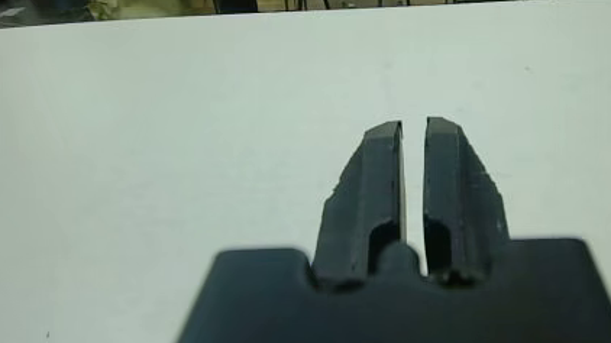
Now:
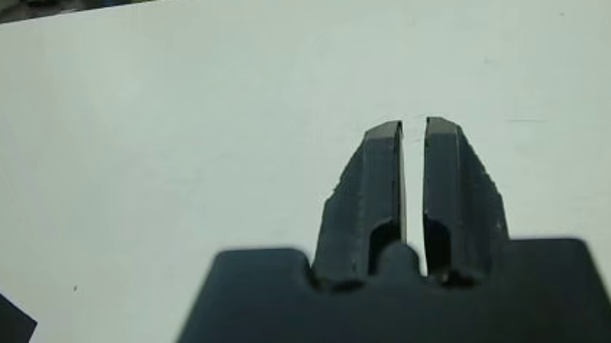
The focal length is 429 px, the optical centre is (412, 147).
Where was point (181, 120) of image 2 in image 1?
[157, 152]
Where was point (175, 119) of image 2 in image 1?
[151, 150]
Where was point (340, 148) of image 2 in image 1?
[322, 189]
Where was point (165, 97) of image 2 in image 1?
[140, 125]
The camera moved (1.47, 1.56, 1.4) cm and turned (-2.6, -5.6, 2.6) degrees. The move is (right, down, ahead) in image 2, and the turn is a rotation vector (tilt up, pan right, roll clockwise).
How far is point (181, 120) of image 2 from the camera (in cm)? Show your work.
Match in image 1: (157, 152)
Lens distortion: small
Without the rotation = (157, 152) rotated by (2.6, 5.6, -2.6) degrees = (211, 143)
Parallax in x = 211 - 181 = 30 px
Pixels from centre = 211 - 412 = -201 px
Depth = (focal length * move right - pixels from centre * move ahead) / parallax = (429 * 1.47 - (-201) * 1.4) / 30 = (630.63 - (-281.4)) / 30 = 912.03 / 30 = 30.4 cm
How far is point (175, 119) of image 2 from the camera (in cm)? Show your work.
Match in image 1: (151, 150)
Lens distortion: small
Without the rotation = (151, 150) rotated by (2.6, 5.6, -2.6) degrees = (205, 141)
Parallax in x = 205 - 175 = 30 px
Pixels from centre = 205 - 412 = -207 px
Depth = (focal length * move right - pixels from centre * move ahead) / parallax = (429 * 1.47 - (-207) * 1.4) / 30 = (630.63 - (-289.8)) / 30 = 920.43 / 30 = 30.7 cm
